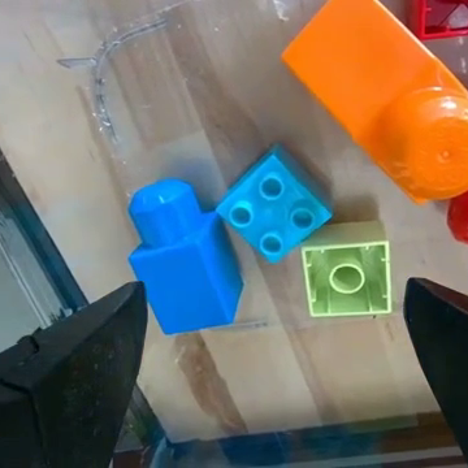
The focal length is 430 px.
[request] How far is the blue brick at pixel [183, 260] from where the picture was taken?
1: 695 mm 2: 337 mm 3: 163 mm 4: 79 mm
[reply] 3
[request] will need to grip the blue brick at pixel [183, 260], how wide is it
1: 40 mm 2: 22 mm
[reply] 1
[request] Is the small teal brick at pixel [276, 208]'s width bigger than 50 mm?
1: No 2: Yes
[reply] 1
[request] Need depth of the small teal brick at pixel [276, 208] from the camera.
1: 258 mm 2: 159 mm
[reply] 2
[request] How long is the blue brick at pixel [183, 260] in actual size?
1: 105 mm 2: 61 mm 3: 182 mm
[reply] 2
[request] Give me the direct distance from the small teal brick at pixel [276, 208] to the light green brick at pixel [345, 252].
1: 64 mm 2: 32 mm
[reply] 2
